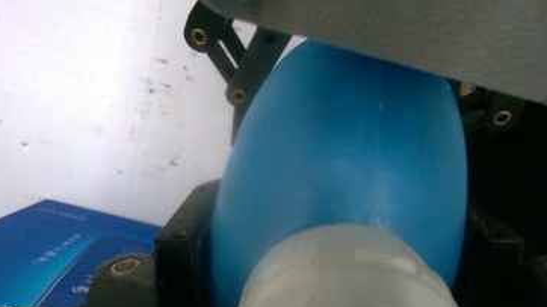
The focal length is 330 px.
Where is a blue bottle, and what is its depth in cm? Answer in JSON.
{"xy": [348, 156], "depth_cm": 6.9}
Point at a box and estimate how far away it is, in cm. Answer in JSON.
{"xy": [38, 251], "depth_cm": 27.0}
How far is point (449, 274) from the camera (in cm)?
7.6
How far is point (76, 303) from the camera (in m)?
0.229
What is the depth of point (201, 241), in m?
0.078
